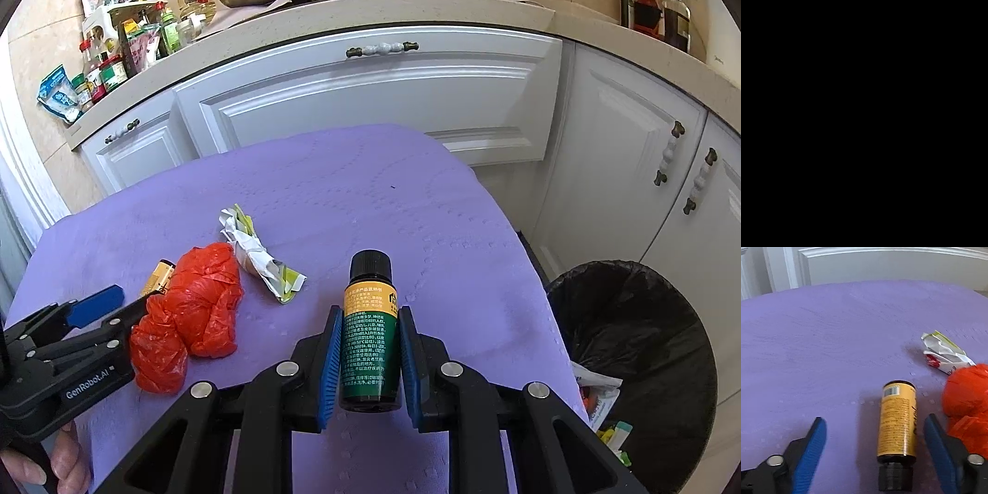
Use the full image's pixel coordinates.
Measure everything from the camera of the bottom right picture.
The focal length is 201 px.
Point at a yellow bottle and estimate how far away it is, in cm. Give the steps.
Position in the image: (897, 418)
Endpoints: (877, 435), (916, 436)
Apparent span = sqrt((916 - 877)**2 + (436 - 435)**2) = 39 px
Actual span ~ 2.3 cm
Distance = focal length * actual span / apparent span = 201 * 2.3 / 39 = 11.9 cm
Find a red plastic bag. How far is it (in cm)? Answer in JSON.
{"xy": [976, 409], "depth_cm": 10.2}
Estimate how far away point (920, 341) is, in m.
0.193
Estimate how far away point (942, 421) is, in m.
0.137
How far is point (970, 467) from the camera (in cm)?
6.9
